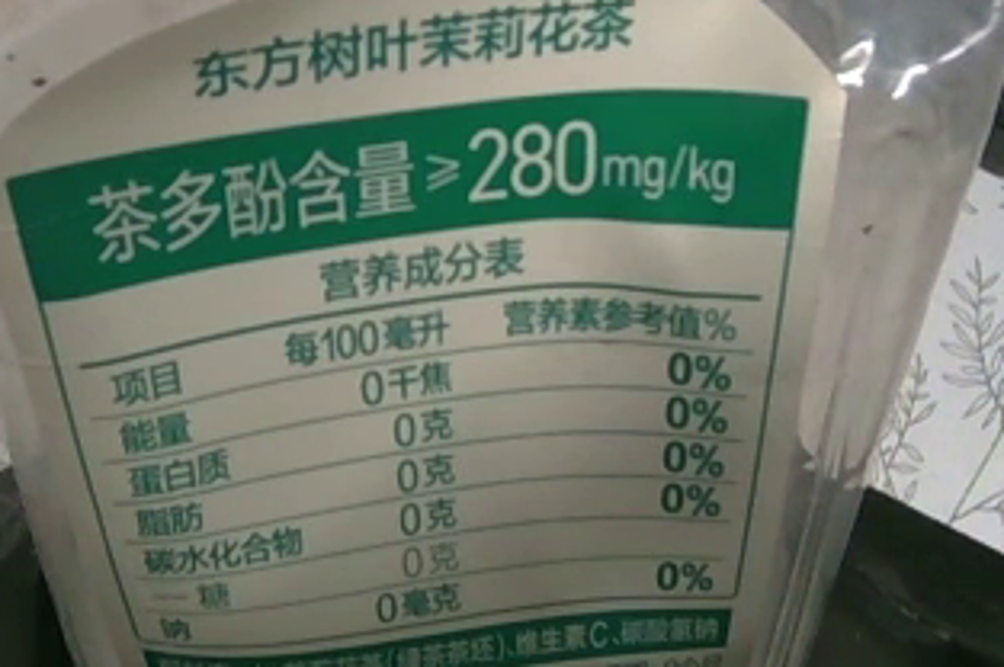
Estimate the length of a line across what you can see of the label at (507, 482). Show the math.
Physical size: about 5.3 cm
Opposite edges: (38, 431), (781, 513)
Size in pixels = sqrt((781 - 38)^2 + (513 - 431)^2) = 748 px
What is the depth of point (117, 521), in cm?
8.5
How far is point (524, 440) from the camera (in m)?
0.084
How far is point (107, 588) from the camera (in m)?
0.088
